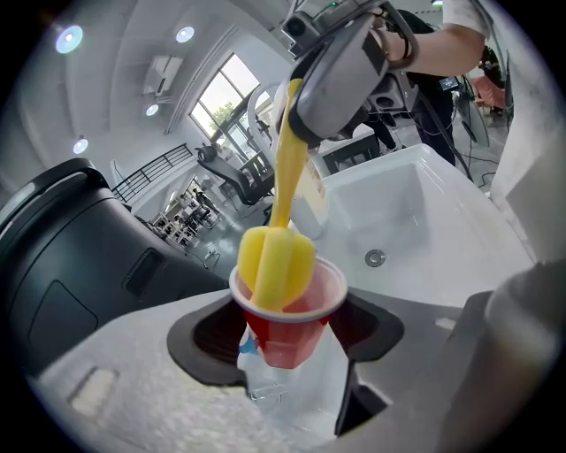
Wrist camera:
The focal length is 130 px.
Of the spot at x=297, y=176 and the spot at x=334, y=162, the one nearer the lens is the spot at x=297, y=176.
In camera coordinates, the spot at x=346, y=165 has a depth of 37 inches.
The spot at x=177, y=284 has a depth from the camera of 11 inches.
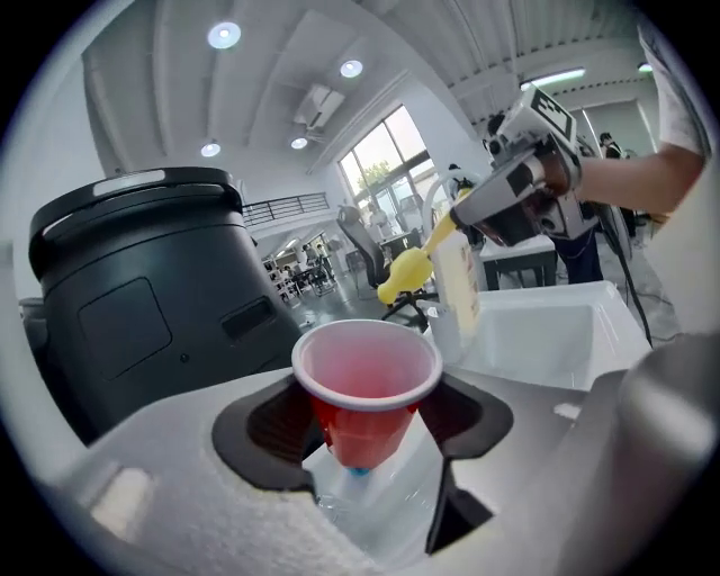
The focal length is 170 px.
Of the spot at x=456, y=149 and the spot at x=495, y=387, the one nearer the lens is the spot at x=495, y=387.
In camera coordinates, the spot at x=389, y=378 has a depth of 4 inches.
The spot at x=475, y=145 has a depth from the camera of 104 inches.
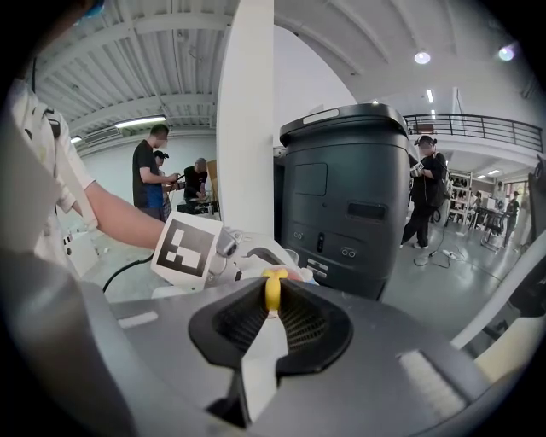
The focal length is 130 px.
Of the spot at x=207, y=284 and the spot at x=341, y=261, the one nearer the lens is the spot at x=207, y=284.
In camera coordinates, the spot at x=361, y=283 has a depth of 16 inches.
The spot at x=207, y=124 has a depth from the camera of 106 inches.
